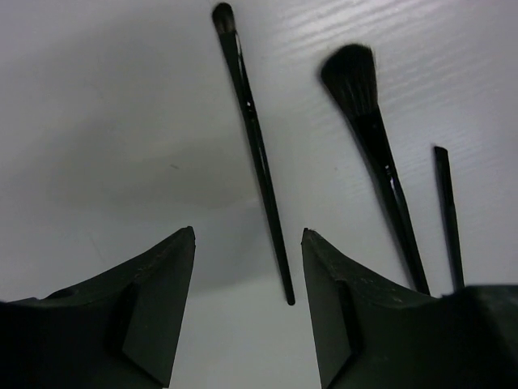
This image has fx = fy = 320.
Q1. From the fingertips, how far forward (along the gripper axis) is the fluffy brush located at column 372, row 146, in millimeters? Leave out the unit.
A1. 43

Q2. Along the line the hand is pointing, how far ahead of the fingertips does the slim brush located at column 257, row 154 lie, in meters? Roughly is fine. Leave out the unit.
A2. 0.04

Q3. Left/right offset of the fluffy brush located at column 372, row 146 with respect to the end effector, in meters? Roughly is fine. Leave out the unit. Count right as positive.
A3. +0.06

